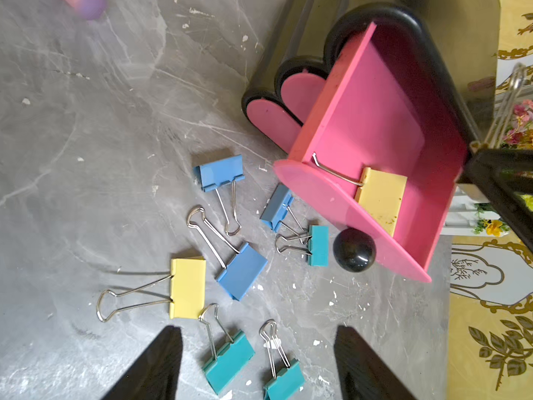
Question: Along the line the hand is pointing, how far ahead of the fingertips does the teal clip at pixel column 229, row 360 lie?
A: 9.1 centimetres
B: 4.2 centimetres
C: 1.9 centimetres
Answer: A

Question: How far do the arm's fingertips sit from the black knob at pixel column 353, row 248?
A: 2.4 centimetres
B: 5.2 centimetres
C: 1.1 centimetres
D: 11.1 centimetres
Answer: D

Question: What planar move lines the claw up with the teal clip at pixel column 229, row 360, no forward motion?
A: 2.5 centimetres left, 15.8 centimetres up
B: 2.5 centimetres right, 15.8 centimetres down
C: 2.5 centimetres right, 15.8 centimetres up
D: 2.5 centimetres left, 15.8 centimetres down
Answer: D

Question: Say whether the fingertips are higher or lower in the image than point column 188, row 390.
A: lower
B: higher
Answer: B

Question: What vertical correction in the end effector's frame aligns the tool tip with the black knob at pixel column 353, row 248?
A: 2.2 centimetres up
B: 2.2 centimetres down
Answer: B

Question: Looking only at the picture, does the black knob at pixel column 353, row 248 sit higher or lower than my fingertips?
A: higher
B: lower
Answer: A

